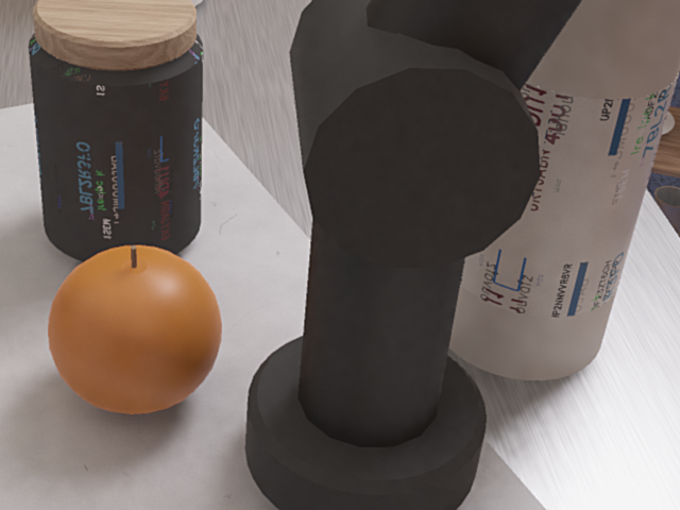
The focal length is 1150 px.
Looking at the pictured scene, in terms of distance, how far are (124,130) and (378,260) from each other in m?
0.202

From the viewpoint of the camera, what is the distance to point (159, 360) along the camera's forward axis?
1.573 feet

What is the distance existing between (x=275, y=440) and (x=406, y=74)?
178 mm

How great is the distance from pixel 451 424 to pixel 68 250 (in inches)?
9.11

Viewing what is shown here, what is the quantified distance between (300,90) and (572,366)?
0.233 m

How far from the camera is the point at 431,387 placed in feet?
1.508

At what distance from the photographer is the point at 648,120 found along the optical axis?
1.585ft

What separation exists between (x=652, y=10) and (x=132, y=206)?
10.55 inches

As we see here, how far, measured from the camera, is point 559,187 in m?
0.493

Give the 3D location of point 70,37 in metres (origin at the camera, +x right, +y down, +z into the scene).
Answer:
(-0.123, -0.099, 0.526)

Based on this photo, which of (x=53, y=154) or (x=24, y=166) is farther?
(x=24, y=166)

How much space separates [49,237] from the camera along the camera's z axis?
60.6 centimetres

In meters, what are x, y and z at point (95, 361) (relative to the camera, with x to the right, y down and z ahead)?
(-0.101, 0.044, 0.478)

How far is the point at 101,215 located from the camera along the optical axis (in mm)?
575

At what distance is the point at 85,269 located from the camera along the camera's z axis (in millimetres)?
495

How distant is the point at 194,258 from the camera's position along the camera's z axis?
615 mm

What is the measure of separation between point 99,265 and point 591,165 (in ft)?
0.700

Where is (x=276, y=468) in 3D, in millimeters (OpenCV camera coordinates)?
(-25, 86, 464)

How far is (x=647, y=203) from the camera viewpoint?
69.7cm
